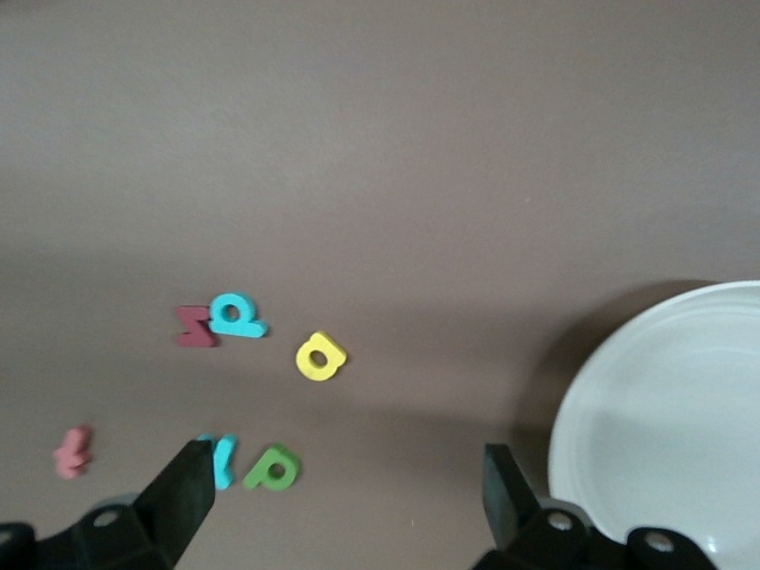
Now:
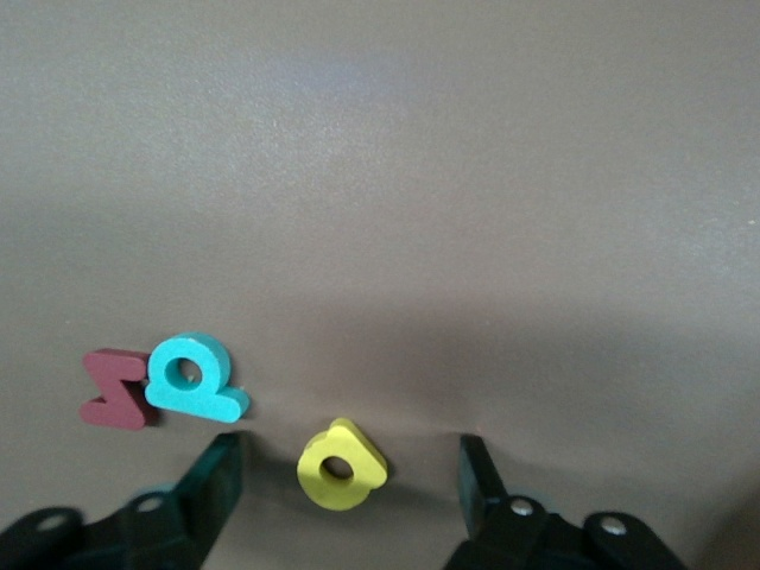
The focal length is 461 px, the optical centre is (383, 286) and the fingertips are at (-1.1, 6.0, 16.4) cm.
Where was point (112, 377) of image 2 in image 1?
[190, 319]
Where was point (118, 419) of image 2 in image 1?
[195, 342]
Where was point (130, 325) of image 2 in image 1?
[198, 291]
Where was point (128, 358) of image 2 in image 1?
[198, 308]
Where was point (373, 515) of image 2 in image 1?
[339, 383]
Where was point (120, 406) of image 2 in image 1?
[196, 335]
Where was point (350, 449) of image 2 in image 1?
[324, 346]
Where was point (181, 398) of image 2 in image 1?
[229, 327]
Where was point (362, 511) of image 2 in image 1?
[333, 380]
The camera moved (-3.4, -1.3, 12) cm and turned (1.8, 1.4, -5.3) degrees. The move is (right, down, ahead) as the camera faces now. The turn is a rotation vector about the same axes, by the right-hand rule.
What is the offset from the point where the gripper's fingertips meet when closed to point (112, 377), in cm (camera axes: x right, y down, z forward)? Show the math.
Same point in image 1: (190, 319)
Lens distortion: small
Without the rotation = (190, 319) rotated by (-1.8, -1.4, 5.3) degrees = (173, 315)
Disparity in y = 315 - 377 = -62 px
Pixels from centre = 315 - 286 = 29 px
Depth = (focal length × move down - pixels from centre × move ahead) / disparity = (461 × (-1.3) - 29 × 12) / (-62) = (-599.3 - 348) / (-62) = -947.3 / (-62) = 15.3 cm
Right of the camera = (x - centre x) × depth / focal length = (112 - 383) × 15.3 / 461 = -9.0 cm
Down from the camera = (y - centre y) × depth / focal length = (377 - 286) × 15.3 / 461 = 3.0 cm
From the fingertips = (right, down, depth) - fingertips = (-9.0, 3.0, 15.3) - (-1.1, 6.0, 16.4) = (-7.9, -3.0, -1.1) cm
Between the fingers? no
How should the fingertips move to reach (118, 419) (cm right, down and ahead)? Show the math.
Same point in image 1: (195, 342)
Lens distortion: small
Without the rotation = (195, 342) rotated by (-1.8, -1.4, 5.3) degrees = (176, 339)
Disparity in y = 339 - 419 = -80 px
Pixels from centre = 339 - 286 = 53 px
Depth = (focal length × move down - pixels from centre × move ahead) / disparity = (461 × (-1.3) - 53 × 12) / (-80) = (-599.3 - 636) / (-80) = -1235.3 / (-80) = 15.4 cm
Right of the camera = (x - centre x) × depth / focal length = (118 - 383) × 15.4 / 461 = -8.9 cm
Down from the camera = (y - centre y) × depth / focal length = (419 - 286) × 15.4 / 461 = 4.4 cm
From the fingertips = (right, down, depth) - fingertips = (-8.9, 4.4, 15.4) - (-1.1, 6.0, 16.4) = (-7.8, -1.6, -1.0) cm
Between the fingers? no
